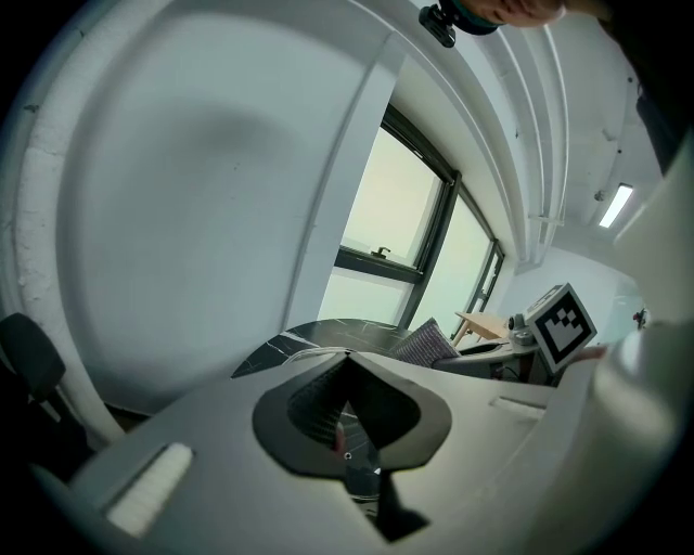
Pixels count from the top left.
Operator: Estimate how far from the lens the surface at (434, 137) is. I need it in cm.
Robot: 76.6 centimetres
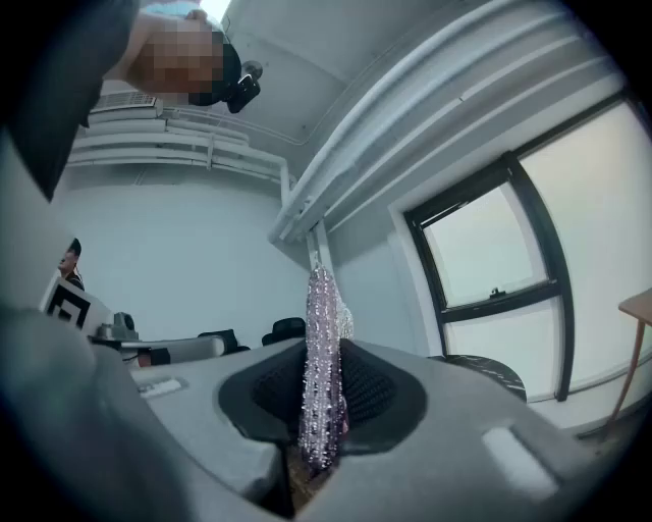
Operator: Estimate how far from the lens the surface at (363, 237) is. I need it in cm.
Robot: 128.0 centimetres
